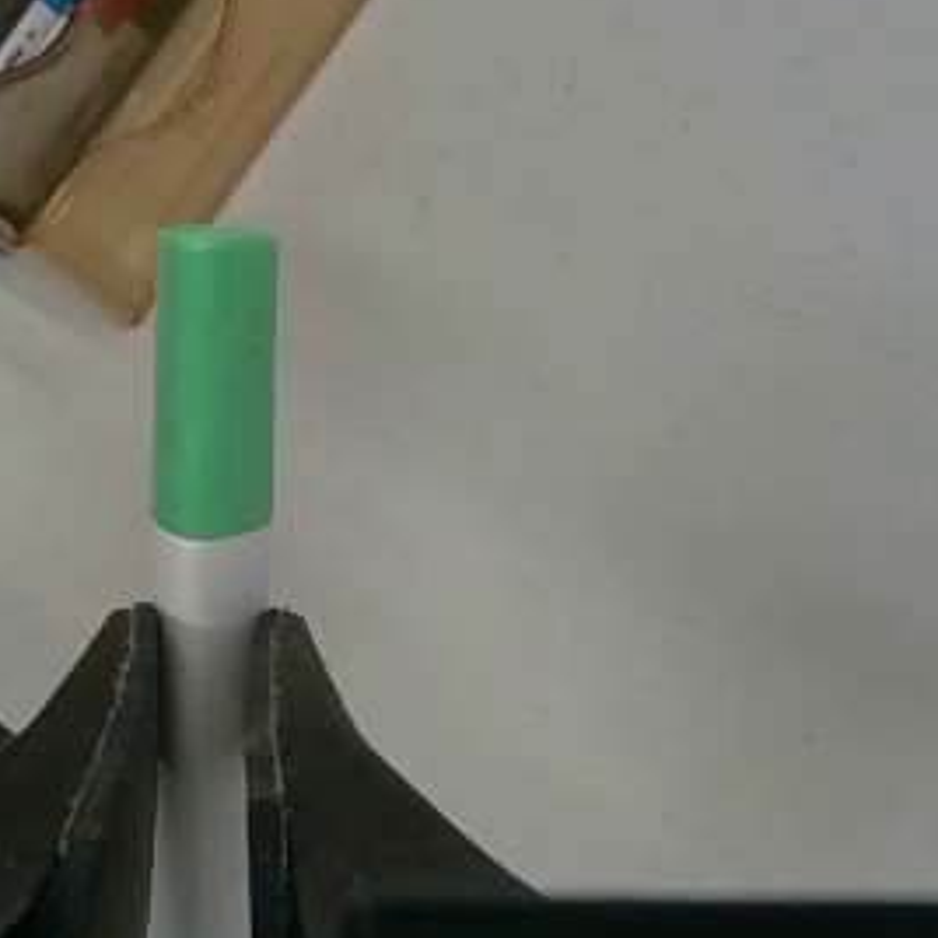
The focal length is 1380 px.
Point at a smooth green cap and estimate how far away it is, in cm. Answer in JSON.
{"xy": [218, 267], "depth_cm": 13.1}
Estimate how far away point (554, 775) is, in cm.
35.0
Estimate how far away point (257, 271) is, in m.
0.133
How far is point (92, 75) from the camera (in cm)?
51.6
